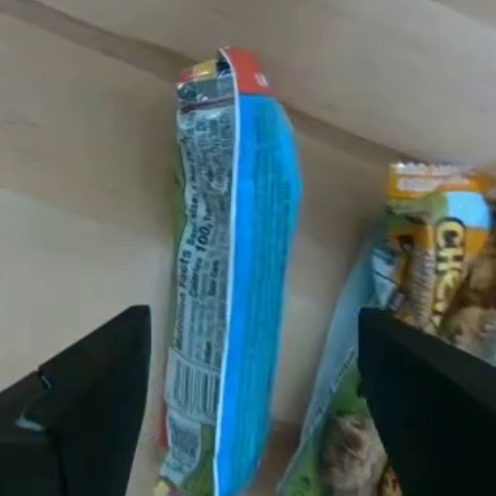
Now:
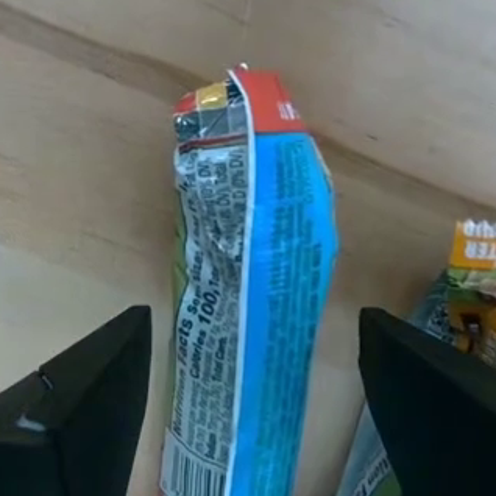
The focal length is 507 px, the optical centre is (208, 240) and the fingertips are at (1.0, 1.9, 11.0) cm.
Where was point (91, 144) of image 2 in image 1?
[103, 111]
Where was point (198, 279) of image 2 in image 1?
[195, 217]
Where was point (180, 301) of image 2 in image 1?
[180, 237]
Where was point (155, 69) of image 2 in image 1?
[153, 51]
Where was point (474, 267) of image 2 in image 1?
[404, 197]
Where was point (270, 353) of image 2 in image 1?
[253, 267]
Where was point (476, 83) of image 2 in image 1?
[403, 60]
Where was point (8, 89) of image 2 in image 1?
[36, 69]
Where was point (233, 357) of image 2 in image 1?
[224, 275]
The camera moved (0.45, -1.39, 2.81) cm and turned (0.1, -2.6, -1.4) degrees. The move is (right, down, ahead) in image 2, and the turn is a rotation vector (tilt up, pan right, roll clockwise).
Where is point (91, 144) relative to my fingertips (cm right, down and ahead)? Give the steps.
In image 1: (103, 111)
Lens distortion: small
Without the rotation = (103, 111) rotated by (-0.1, 2.6, 1.4) degrees = (130, 111)
Parallax in x = 130 - 91 = 39 px
Pixels from centre = 130 - 208 = -78 px
Depth = (focal length · move right - pixels from centre · move ahead) / parallax = (507 · 0.45 - (-78) · 2.81) / 39 = (228.15 - (-219.18)) / 39 = 447.33 / 39 = 11.5 cm
Right of the camera = (x - centre x) · depth / focal length = (91 - 208) · 11.5 / 507 = -2.7 cm
Down from the camera = (y - centre y) · depth / focal length = (144 - 240) · 11.5 / 507 = -2.2 cm
From the fingertips = (right, down, depth) - fingertips = (-2.7, -2.2, 11.5) - (1.0, 1.9, 11.0) = (-3.7, -4.1, 0.5) cm
Between the fingers? no
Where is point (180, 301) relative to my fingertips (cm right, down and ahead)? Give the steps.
In image 1: (180, 237)
Lens distortion: small
Without the rotation = (180, 237) rotated by (-0.1, 2.6, 1.4) degrees = (203, 237)
Parallax in y = 237 - 301 = -64 px
Pixels from centre = 237 - 240 = -3 px
Depth = (focal length · move down - pixels from centre · move ahead) / parallax = (507 · (-1.39) - (-3) · 2.81) / (-64) = (-704.73 - (-8.43)) / (-64) = -696.3 / (-64) = 10.9 cm
Right of the camera = (x - centre x) · depth / focal length = (180 - 208) · 10.9 / 507 = -0.6 cm
Down from the camera = (y - centre y) · depth / focal length = (301 - 240) · 10.9 / 507 = 1.3 cm
From the fingertips = (right, down, depth) - fingertips = (-0.6, 1.3, 10.9) - (1.0, 1.9, 11.0) = (-1.6, -0.6, -0.1) cm
Between the fingers? yes
